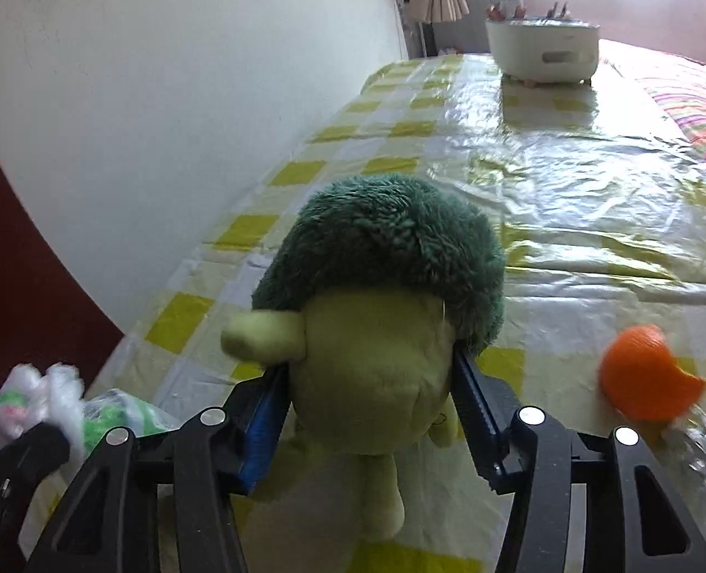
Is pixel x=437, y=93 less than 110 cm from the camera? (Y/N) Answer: Y
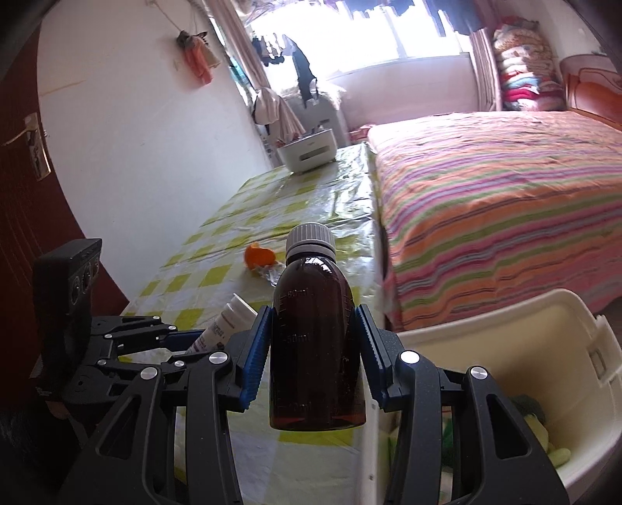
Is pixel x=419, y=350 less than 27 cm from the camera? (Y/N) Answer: Y
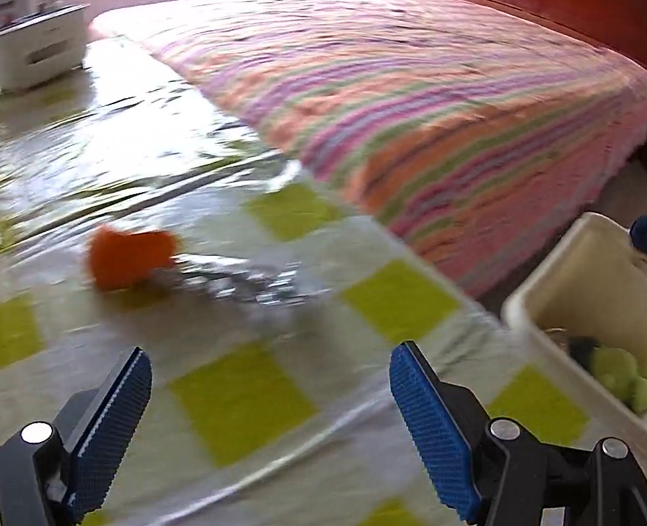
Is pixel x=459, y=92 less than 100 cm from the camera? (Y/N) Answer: Y
